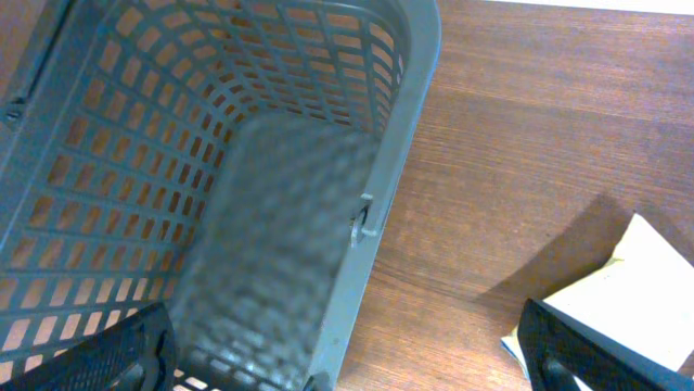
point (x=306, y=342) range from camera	433 mm
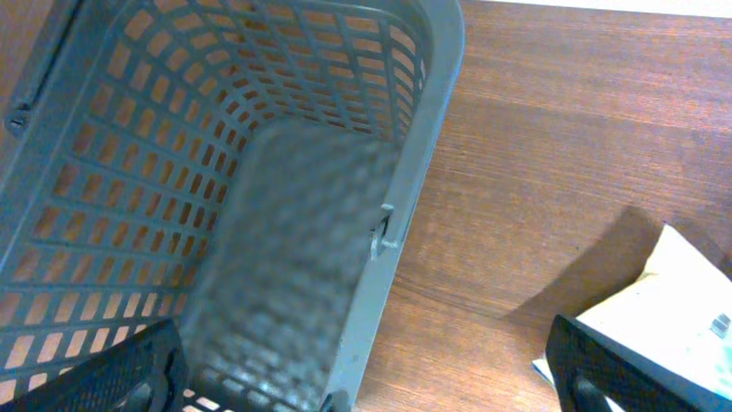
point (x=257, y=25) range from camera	345 mm
